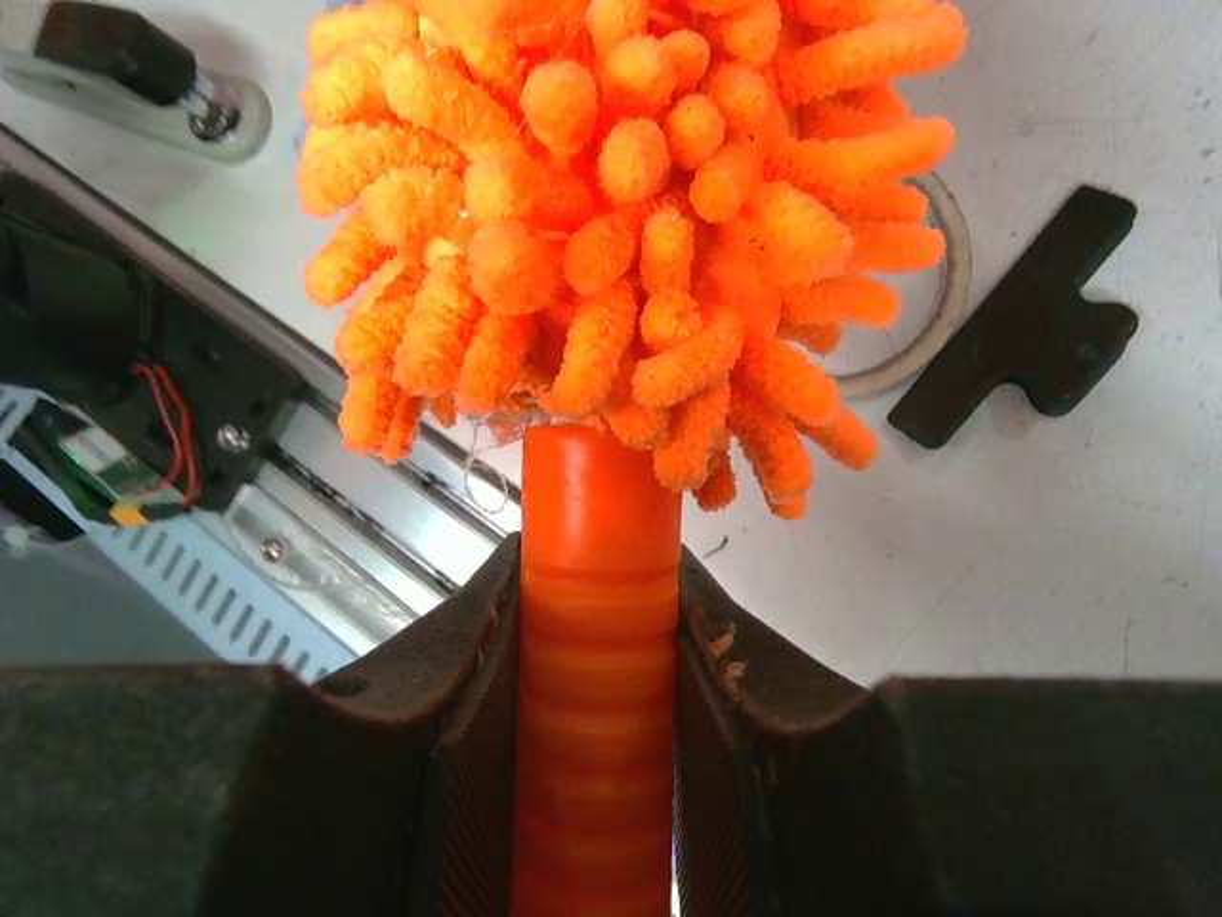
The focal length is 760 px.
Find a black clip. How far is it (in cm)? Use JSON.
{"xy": [1041, 339], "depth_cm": 24.1}
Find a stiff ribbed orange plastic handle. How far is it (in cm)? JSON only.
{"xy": [600, 520], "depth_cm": 10.6}
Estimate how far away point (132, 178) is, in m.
0.351
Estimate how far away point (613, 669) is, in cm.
10.6
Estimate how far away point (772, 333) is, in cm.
10.4
